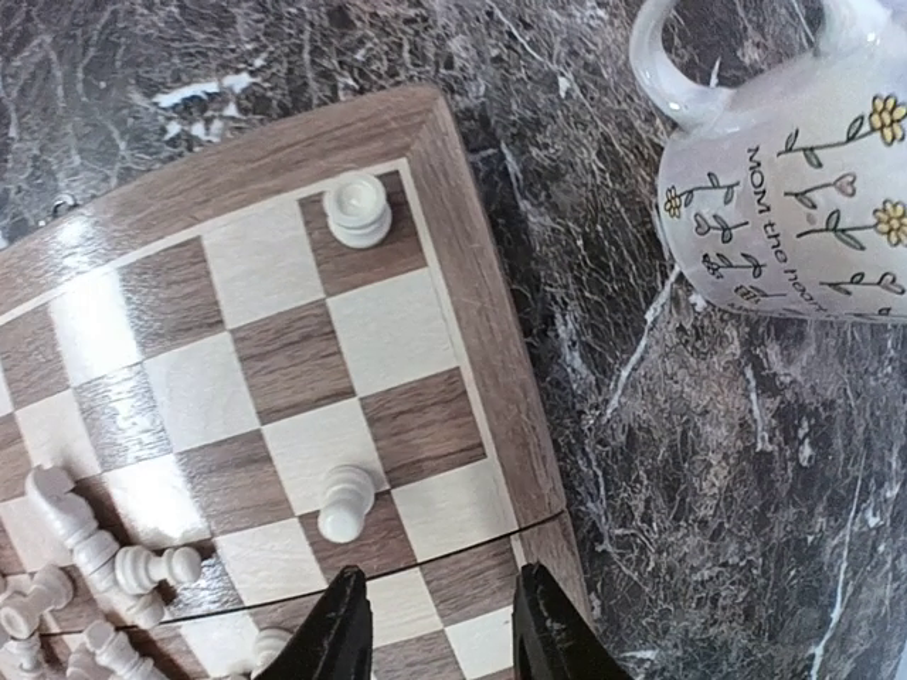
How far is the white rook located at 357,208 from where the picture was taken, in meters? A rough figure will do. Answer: 0.10
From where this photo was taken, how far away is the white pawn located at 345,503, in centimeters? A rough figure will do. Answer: 12
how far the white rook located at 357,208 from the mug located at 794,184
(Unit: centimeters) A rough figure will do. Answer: 11
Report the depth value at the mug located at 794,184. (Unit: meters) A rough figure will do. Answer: 0.10
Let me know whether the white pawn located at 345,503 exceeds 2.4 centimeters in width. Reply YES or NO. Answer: NO
